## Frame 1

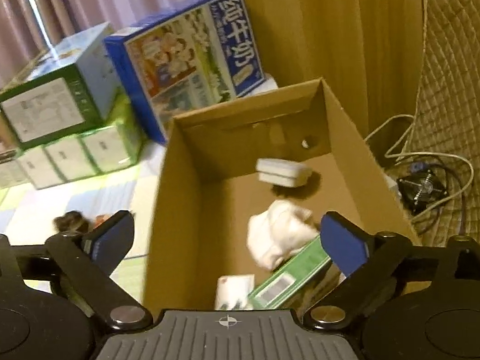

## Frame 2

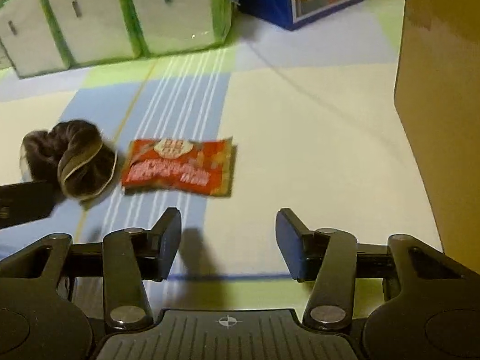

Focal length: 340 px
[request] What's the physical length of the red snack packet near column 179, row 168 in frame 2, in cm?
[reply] about 6.6 cm
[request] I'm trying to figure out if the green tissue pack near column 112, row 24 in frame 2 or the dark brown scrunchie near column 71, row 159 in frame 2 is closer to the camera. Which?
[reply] the dark brown scrunchie
